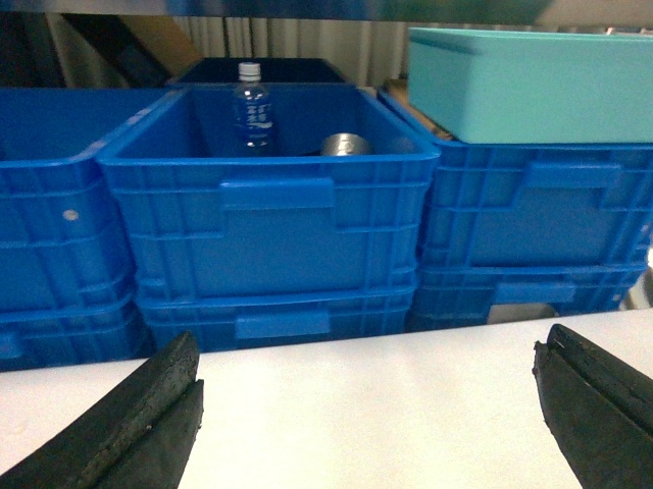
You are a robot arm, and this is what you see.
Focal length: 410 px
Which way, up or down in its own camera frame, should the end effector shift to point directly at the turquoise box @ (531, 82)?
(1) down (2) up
2
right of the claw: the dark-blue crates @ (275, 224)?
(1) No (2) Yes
1
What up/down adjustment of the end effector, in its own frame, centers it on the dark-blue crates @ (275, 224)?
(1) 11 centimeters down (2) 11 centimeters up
1
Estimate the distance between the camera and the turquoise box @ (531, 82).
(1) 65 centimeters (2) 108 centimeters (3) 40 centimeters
3
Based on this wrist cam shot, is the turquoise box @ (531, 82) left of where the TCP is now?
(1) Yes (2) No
2
